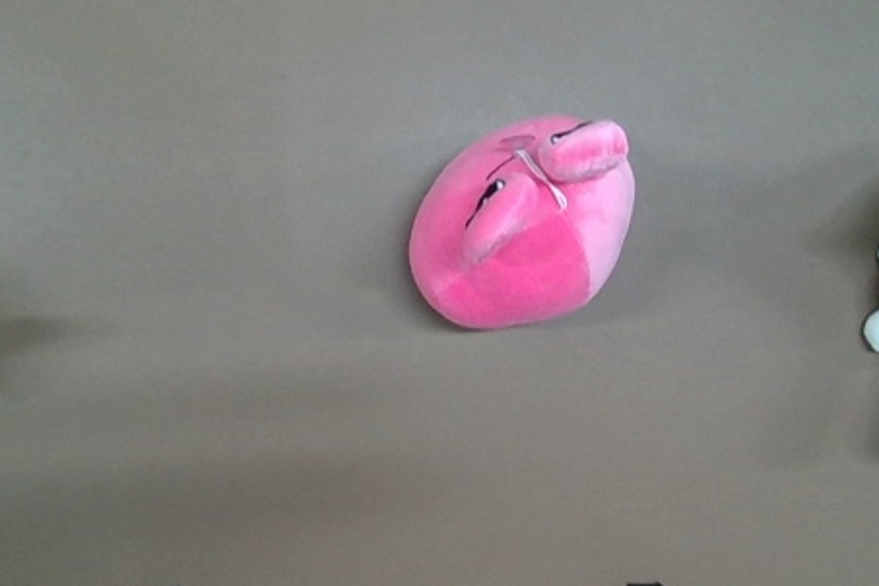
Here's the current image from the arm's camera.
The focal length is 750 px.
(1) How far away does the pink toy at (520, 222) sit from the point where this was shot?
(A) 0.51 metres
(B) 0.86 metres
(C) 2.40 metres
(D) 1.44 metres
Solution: (A)
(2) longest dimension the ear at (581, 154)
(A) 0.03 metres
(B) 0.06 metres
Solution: (B)
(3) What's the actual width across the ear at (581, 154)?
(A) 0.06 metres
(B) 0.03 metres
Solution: (B)
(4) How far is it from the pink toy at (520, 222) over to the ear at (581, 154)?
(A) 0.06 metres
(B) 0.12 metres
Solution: (A)
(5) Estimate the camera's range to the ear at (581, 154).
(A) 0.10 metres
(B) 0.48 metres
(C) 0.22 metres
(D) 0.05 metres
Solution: (B)
